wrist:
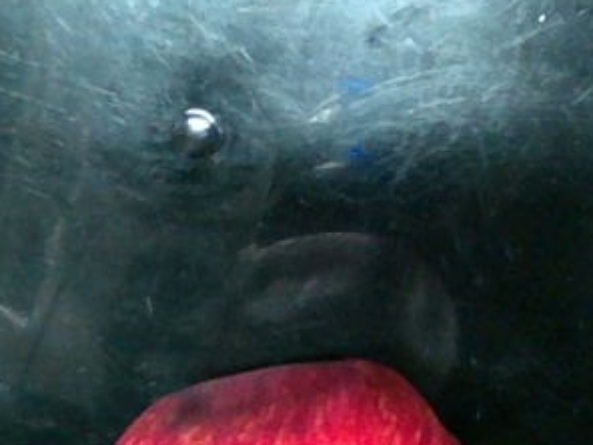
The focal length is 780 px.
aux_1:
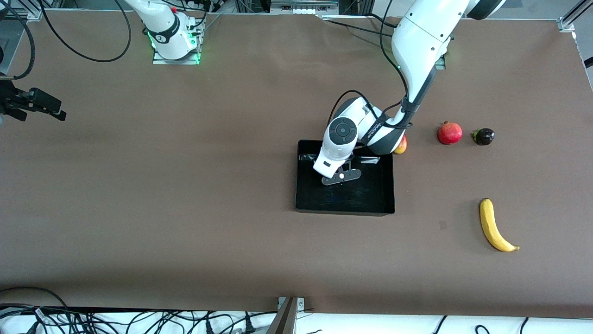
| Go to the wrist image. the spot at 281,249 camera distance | 15.4 cm |
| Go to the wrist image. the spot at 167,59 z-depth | 14.8 cm |
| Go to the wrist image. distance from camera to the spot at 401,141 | 14.7 cm |
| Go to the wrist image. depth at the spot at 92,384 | 16.4 cm |
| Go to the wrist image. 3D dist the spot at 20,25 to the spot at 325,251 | 7.2 cm |
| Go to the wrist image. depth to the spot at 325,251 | 15.3 cm |
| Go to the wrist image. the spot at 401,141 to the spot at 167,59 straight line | 4.7 cm |
